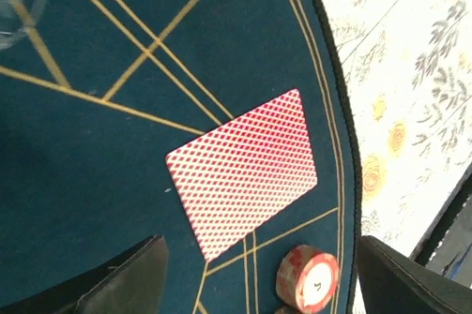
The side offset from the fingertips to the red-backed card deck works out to one centimetre to the left.
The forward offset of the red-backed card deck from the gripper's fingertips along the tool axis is six centimetres.
